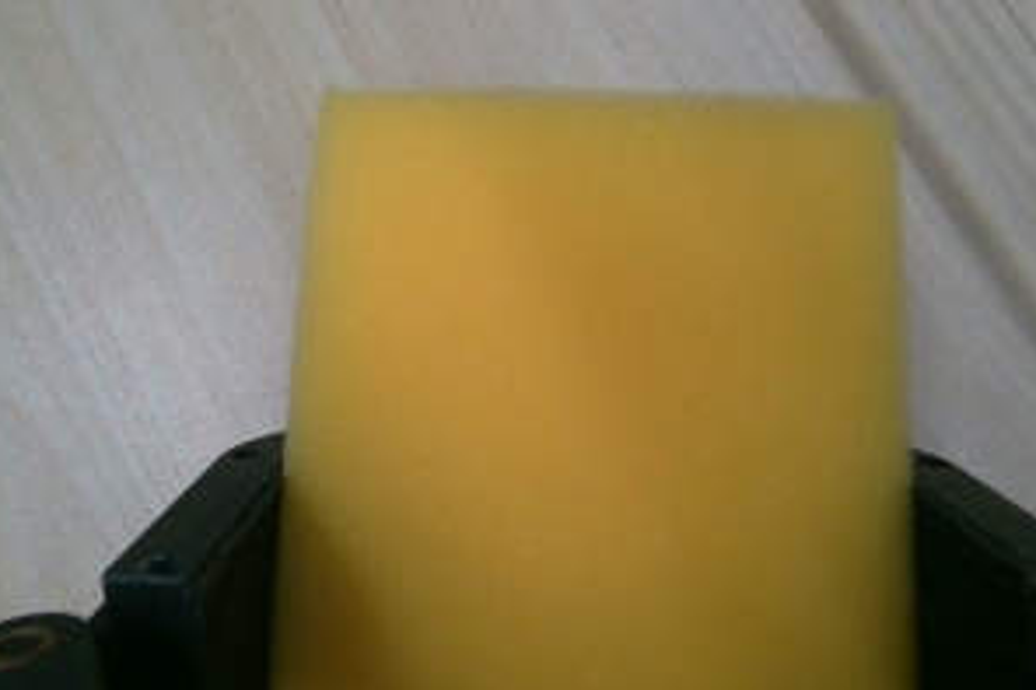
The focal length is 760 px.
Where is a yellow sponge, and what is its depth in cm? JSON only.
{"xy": [596, 646], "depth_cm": 7.9}
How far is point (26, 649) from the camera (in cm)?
6.2
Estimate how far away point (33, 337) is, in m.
0.12
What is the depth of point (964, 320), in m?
0.12
